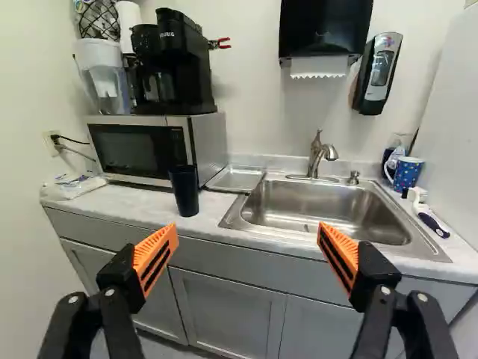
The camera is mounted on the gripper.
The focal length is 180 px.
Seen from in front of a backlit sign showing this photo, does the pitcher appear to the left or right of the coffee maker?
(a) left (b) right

(a)

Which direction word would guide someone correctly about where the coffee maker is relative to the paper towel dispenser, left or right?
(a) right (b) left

(b)

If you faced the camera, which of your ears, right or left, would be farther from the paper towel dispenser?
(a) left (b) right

(b)

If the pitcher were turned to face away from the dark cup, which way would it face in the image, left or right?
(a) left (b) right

(a)

